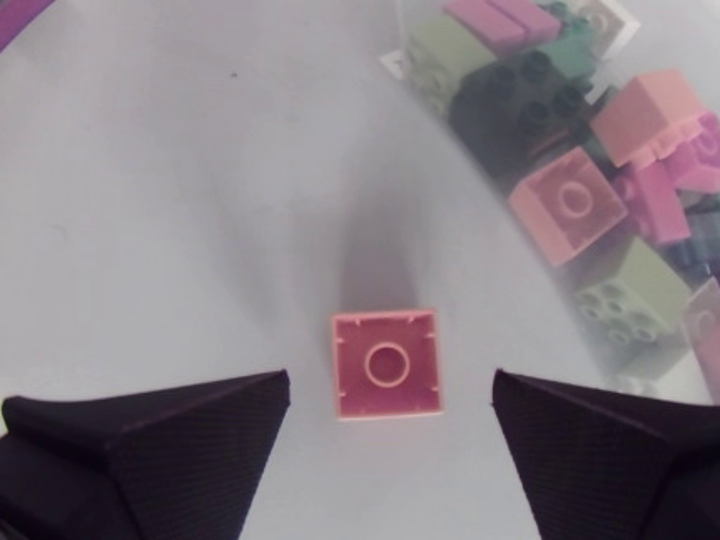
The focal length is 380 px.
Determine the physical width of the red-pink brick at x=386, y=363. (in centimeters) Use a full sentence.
The real width of the red-pink brick at x=386, y=363 is roughly 3.0 cm.

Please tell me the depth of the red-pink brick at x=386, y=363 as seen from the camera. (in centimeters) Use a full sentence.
Along the camera's viewing axis, the red-pink brick at x=386, y=363 is 11.1 cm out.

